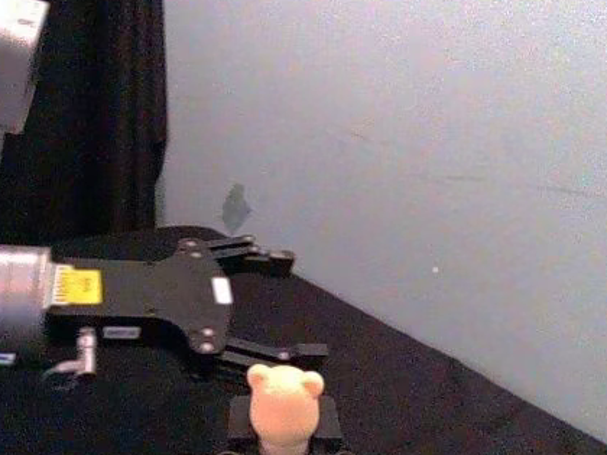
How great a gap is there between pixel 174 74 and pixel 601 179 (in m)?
0.64

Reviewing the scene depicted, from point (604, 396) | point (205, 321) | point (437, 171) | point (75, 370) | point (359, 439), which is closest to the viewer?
point (75, 370)

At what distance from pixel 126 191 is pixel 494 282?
2.001 ft

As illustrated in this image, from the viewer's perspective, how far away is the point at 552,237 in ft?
1.52

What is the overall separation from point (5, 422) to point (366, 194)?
395 mm

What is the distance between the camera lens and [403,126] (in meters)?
0.56

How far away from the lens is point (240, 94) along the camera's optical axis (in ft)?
2.46

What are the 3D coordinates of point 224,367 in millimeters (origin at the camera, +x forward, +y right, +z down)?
(293, -41, 73)

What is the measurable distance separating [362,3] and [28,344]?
1.502 feet

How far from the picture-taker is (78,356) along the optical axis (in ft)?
0.89

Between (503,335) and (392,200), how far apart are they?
0.17m

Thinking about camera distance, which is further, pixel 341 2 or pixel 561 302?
pixel 341 2

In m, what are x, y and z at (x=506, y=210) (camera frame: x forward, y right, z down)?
(0.490, 0.168, -0.014)

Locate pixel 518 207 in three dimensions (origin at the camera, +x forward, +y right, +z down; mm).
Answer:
(482, 175, -16)

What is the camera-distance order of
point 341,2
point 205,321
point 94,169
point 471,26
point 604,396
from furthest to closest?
point 94,169, point 341,2, point 471,26, point 604,396, point 205,321

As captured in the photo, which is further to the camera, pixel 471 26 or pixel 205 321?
pixel 471 26

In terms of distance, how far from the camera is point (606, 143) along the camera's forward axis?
1.398ft

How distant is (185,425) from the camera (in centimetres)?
40.6

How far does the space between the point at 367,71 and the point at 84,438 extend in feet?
1.39

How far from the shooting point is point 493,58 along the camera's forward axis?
48.1cm

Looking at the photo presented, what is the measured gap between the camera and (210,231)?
2.707 feet

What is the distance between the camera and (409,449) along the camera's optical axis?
0.41m
